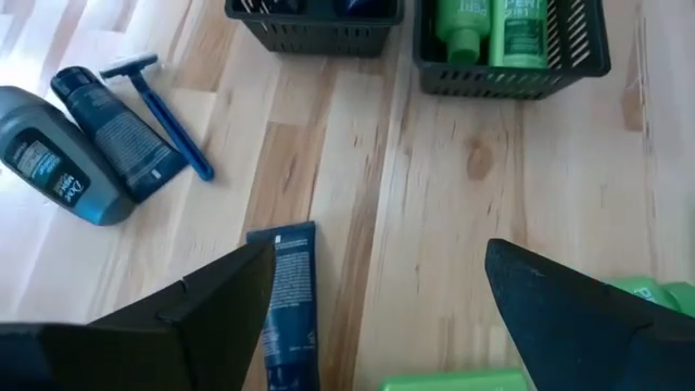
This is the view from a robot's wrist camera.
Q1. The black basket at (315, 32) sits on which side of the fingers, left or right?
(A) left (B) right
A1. A

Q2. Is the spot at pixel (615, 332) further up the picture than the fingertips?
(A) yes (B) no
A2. B

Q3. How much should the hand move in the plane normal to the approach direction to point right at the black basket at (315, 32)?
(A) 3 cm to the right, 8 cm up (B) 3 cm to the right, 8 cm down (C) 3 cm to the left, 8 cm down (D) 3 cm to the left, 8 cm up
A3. D

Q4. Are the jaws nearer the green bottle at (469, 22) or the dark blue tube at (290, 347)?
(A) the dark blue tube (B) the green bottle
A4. A

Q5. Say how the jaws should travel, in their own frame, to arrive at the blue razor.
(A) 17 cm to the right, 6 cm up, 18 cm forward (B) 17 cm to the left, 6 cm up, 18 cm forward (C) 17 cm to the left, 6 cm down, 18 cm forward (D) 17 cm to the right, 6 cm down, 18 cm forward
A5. B

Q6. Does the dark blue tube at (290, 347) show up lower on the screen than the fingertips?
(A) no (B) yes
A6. B

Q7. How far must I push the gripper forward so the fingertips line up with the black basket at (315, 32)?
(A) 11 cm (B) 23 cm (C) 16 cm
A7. C

